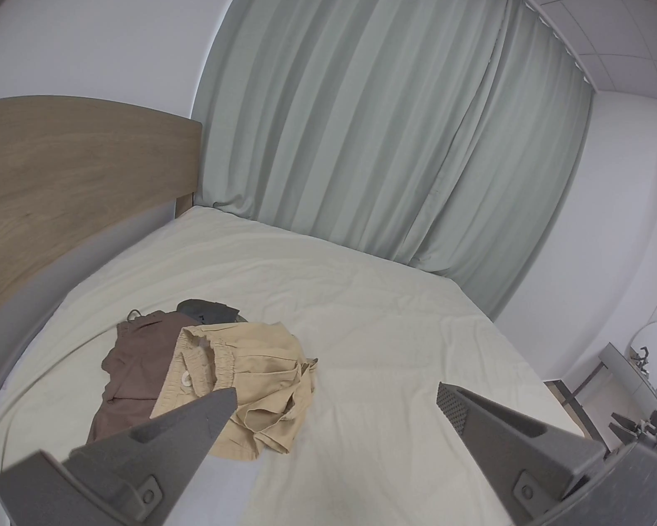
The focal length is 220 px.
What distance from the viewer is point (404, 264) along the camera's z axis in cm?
152.7

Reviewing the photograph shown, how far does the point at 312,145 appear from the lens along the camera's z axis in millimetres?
1135

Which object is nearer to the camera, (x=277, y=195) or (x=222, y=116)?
(x=222, y=116)

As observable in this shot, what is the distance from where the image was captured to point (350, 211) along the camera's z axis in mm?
1341

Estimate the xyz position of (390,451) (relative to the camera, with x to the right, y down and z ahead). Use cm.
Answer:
(12.7, 38.6, 33.6)

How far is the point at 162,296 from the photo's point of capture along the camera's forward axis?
1.592 feet

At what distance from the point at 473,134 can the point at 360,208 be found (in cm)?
89.6

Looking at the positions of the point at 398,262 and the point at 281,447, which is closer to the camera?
the point at 281,447

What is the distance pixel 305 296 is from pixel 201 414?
68.2 centimetres

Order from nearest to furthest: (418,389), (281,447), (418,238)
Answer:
(281,447), (418,389), (418,238)

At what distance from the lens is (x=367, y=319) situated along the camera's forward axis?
2.431 ft

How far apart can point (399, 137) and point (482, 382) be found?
50.69 inches

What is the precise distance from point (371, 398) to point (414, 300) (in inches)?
26.22

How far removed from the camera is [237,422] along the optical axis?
0.891 ft

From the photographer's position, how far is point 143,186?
2.147 feet

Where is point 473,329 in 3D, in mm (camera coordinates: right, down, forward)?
(766, 336, 968)

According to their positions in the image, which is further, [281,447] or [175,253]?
[175,253]

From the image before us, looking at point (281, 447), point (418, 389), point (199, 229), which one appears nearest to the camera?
point (281, 447)

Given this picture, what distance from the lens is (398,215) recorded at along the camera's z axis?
1.397 metres

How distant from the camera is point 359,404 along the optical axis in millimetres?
427

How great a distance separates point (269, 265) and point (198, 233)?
14.51 inches

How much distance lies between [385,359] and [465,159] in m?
1.331

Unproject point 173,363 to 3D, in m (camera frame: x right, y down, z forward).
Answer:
(-0.273, 0.169, 0.303)
